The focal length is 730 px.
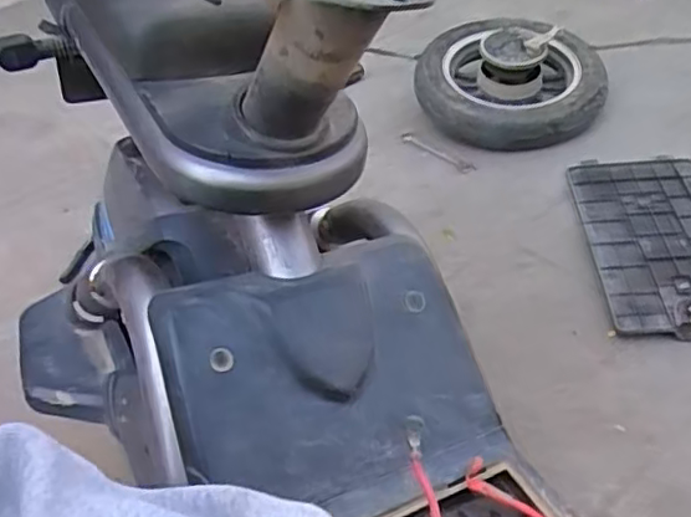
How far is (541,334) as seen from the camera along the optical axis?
986mm

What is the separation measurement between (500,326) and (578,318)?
4.23 inches

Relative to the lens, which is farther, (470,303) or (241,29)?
(470,303)

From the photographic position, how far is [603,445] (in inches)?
32.68

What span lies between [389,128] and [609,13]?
0.70 meters

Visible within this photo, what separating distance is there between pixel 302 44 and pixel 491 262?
770 mm

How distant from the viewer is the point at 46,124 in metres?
1.60

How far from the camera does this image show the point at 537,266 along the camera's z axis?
1.08 m

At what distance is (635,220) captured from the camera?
3.671 ft

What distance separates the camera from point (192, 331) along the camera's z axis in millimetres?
474

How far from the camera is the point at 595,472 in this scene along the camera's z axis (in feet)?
2.63

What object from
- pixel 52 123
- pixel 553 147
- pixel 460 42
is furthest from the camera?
pixel 52 123

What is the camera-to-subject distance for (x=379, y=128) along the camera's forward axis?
145.2cm

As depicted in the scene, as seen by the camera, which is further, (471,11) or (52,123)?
(471,11)

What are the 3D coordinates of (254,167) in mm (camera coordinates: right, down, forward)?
(-59, -59, 468)

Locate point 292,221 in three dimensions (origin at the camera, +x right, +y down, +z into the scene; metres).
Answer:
(-0.038, -0.026, 0.521)

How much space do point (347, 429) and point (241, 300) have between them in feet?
0.37

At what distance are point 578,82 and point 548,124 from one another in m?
0.16

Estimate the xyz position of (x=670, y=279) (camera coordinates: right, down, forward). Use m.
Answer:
(0.457, 0.029, 1.003)

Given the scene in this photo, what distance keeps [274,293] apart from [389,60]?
1.32 metres

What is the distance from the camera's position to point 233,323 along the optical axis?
0.48 meters

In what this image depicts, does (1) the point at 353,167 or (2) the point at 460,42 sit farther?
(2) the point at 460,42

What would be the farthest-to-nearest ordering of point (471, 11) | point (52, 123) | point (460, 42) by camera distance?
1. point (471, 11)
2. point (52, 123)
3. point (460, 42)
